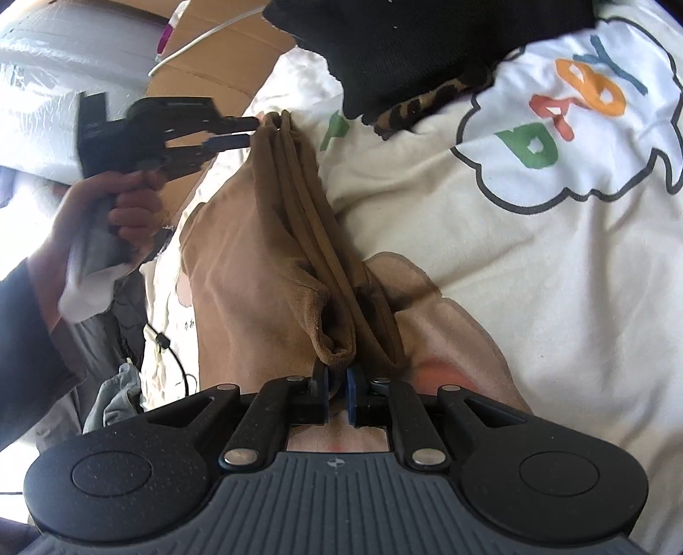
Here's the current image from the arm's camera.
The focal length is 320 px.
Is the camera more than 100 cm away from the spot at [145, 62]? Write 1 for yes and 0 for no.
0

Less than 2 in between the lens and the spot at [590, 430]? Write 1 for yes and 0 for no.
0

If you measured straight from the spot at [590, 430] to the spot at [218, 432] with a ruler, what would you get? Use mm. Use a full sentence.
The spot at [590, 430] and the spot at [218, 432] sit about 139 mm from each other.

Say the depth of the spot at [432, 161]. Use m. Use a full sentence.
The distance from the camera to the spot at [432, 161] is 0.184 m.

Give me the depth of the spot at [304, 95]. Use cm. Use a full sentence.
The camera sees the spot at [304, 95] at a depth of 35.1 cm.

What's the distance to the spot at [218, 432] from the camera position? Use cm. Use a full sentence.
Along the camera's viewing axis, the spot at [218, 432] is 6.7 cm out.

